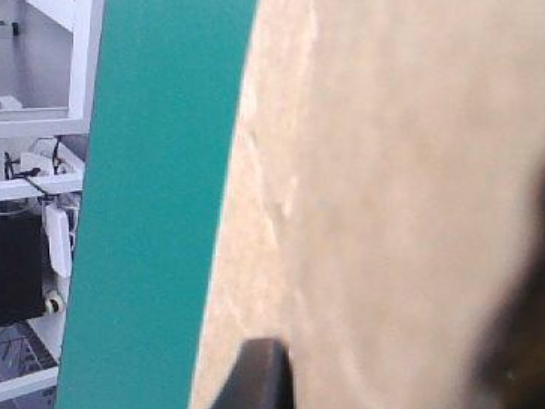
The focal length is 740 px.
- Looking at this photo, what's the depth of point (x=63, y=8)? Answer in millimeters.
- 2379 millimeters
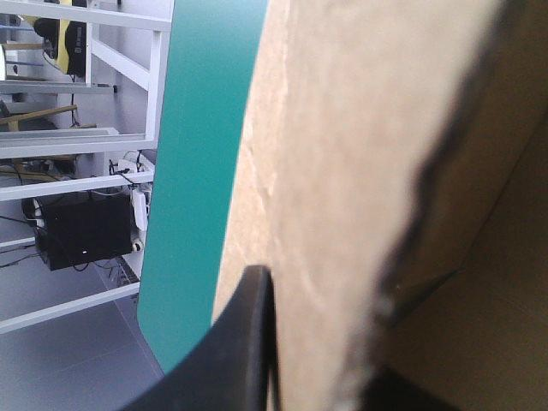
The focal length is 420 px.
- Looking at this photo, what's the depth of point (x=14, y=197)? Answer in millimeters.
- 2007 millimeters
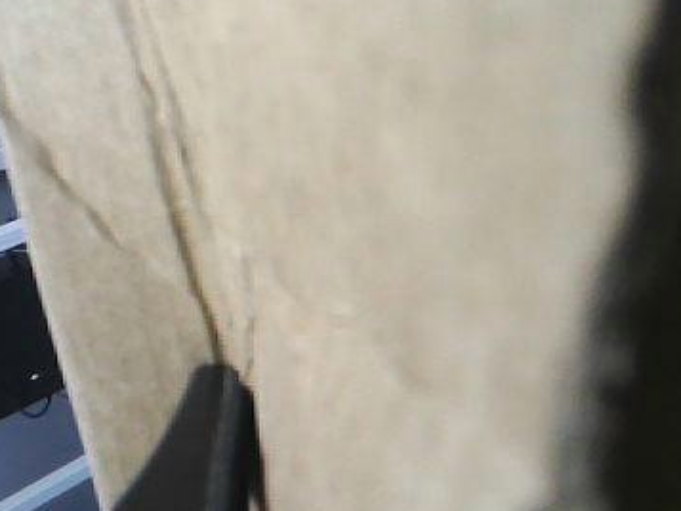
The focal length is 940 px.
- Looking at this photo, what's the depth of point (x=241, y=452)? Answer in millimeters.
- 96 millimeters
